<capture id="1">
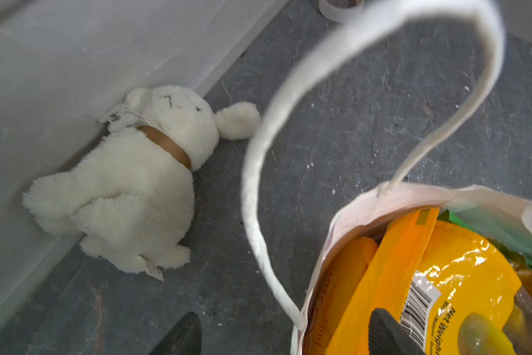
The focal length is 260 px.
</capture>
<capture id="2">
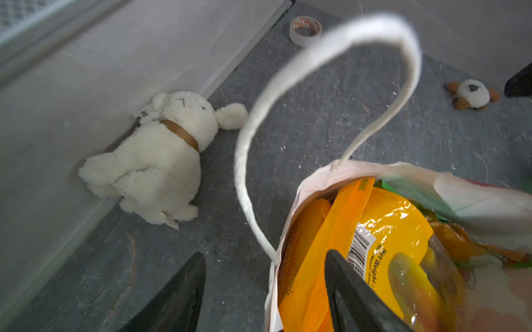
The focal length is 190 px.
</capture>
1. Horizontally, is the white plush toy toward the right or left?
Left.
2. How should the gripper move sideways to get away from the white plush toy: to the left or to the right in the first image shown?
Right.
